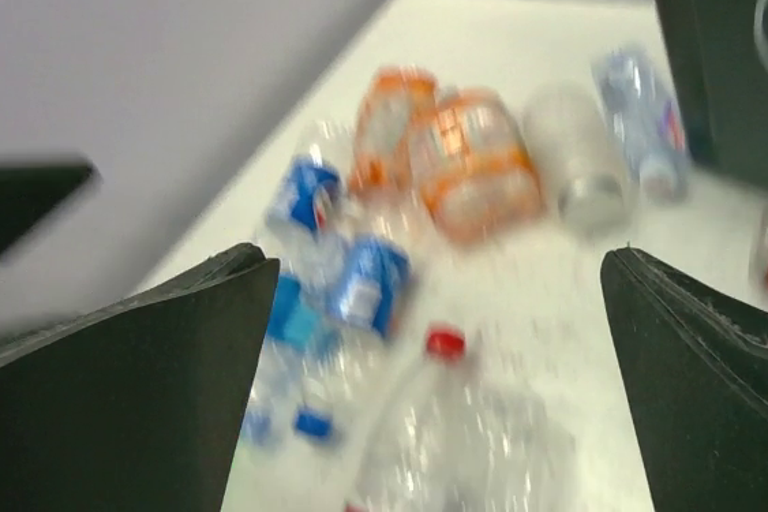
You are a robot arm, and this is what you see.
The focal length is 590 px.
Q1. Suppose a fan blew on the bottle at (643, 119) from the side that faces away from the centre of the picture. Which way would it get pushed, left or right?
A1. Left.

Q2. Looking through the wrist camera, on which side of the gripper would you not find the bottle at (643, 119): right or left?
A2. Left.

